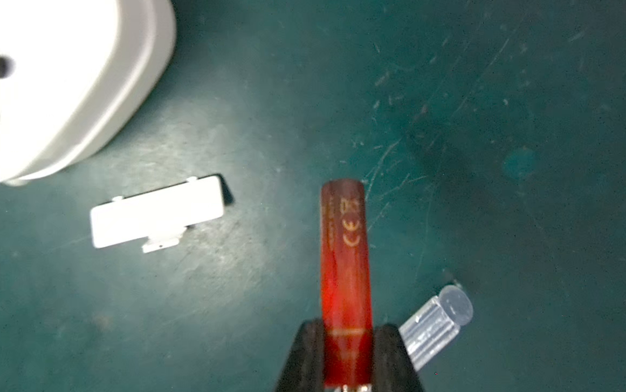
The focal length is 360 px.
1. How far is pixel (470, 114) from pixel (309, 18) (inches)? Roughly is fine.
3
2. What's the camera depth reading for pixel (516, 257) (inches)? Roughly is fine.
7
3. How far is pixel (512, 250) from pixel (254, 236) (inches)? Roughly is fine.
5
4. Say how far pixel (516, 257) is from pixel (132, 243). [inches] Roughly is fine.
7
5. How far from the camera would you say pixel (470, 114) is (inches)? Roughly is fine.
6
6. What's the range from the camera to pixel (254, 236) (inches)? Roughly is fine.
7
